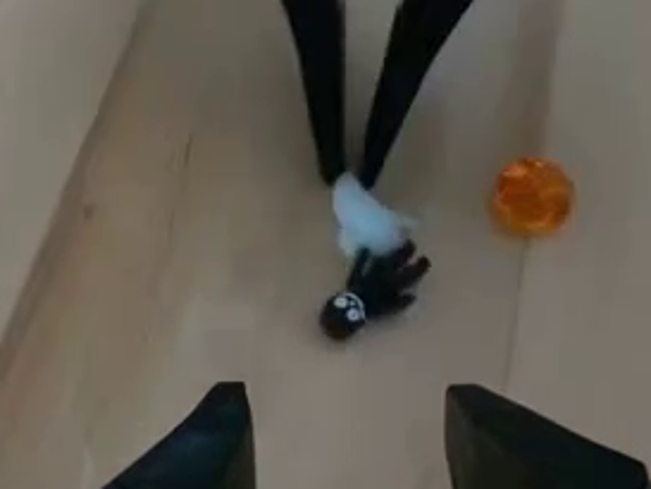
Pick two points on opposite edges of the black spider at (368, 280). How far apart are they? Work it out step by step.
Actual size: about 1.9 cm
Opposite edges: (357, 259), (386, 316)
Size in the image = sqrt((386 - 357)^2 + (316 - 259)^2) = 64 px
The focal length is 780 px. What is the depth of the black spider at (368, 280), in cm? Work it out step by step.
Distance = focal length * actual size / size in the image = 780 * 1.9 / 64 = 23.2 cm
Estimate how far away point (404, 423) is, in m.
0.211
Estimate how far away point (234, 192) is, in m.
0.235
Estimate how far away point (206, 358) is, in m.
0.215
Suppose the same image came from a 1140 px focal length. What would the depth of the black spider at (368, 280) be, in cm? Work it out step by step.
Distance = focal length * actual size / size in the image = 1140 * 1.9 / 64 = 33.8 cm
